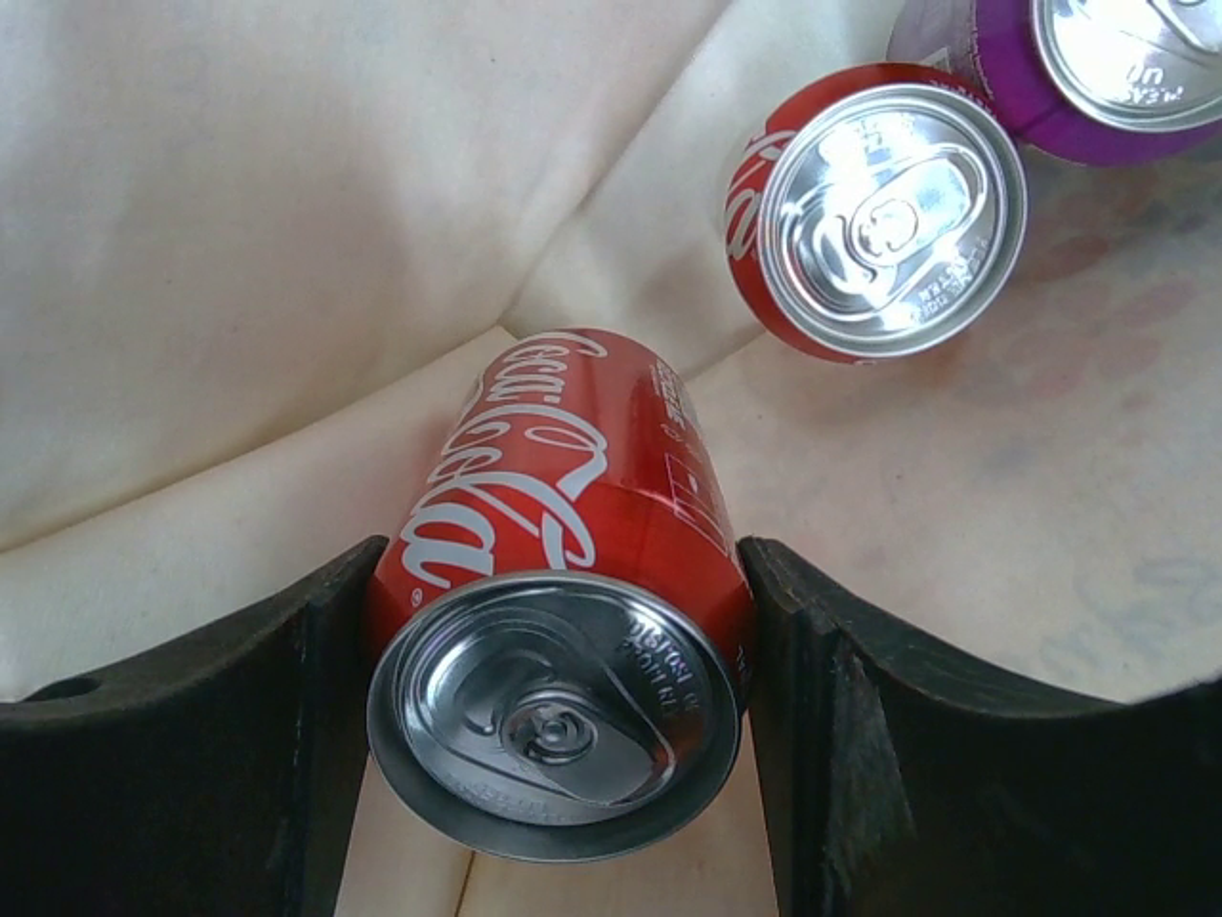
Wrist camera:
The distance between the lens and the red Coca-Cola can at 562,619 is ten centimetres.
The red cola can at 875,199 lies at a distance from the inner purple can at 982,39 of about four centimetres.
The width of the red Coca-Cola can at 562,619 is six centimetres.
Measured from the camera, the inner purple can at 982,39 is fifteen centimetres away.
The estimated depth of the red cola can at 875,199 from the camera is sixteen centimetres.
